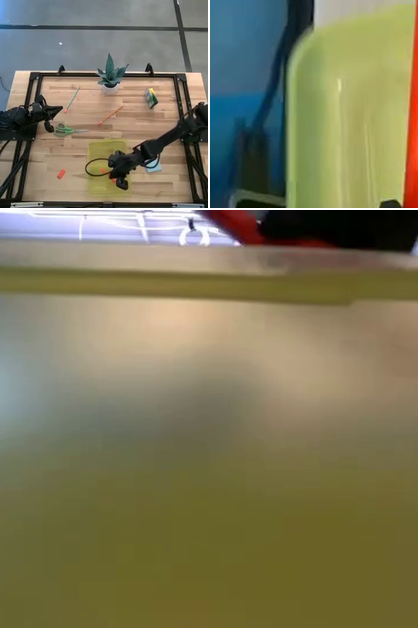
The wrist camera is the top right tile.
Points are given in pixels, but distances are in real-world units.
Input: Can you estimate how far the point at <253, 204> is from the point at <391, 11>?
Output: 11.4 cm
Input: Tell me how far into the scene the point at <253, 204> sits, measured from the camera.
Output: 22.0 cm
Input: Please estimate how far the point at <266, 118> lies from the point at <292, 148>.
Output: 5.1 cm
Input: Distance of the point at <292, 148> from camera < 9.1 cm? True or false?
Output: False
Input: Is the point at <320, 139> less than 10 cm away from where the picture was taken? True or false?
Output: False
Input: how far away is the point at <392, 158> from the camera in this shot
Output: 22.7 cm
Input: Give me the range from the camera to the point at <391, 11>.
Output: 22.0 cm
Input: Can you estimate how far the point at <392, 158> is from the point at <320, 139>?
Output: 4.3 cm
